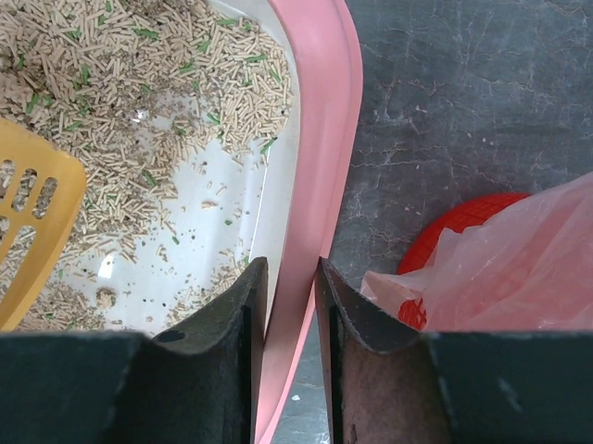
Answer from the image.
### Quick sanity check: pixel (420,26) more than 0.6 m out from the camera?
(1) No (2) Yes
1

